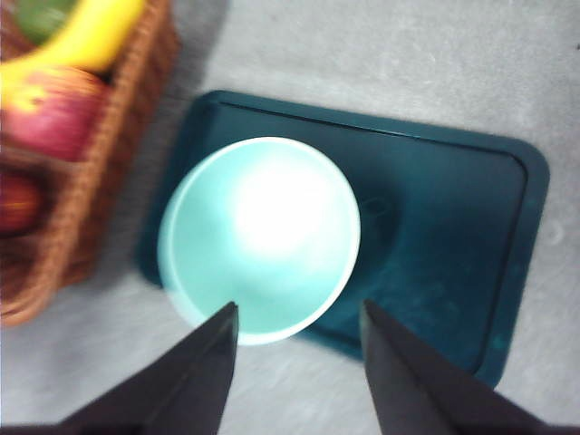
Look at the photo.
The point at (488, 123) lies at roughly 28 cm from the camera.
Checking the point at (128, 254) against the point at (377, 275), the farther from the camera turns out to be the point at (128, 254).
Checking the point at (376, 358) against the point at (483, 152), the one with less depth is the point at (376, 358).
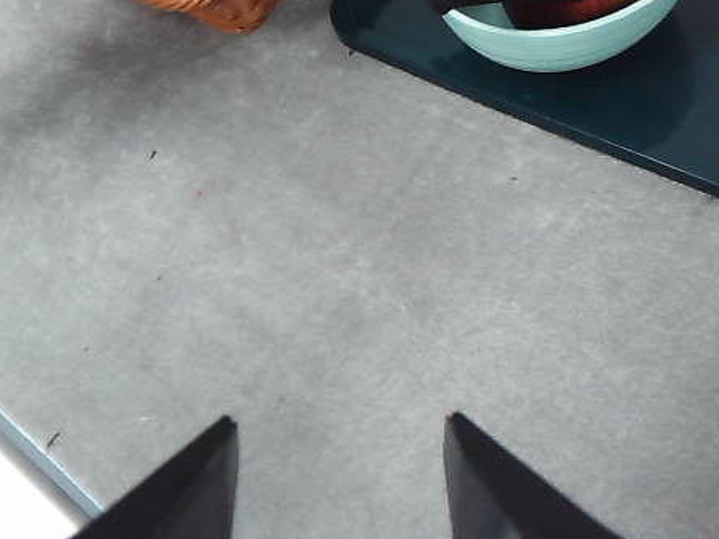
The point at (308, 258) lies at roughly 34 cm from the camera.
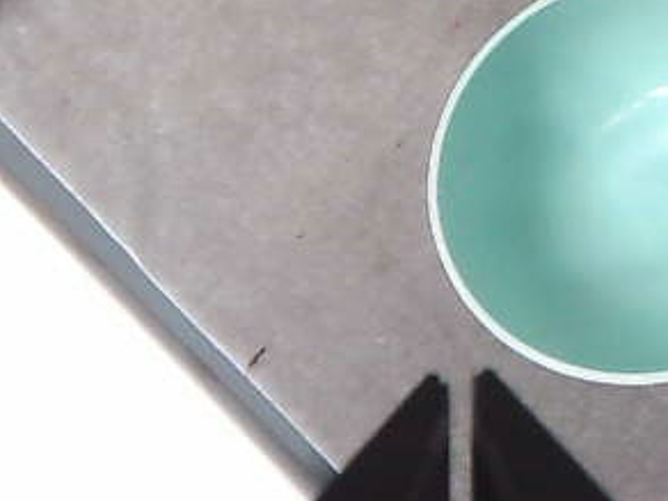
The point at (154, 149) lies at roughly 43 cm from the camera.
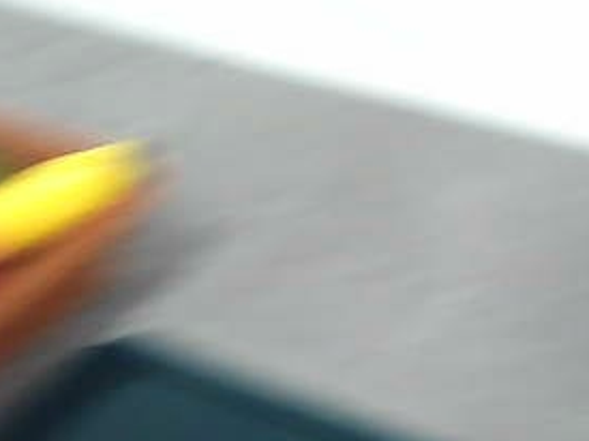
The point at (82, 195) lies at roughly 55 cm from the camera.
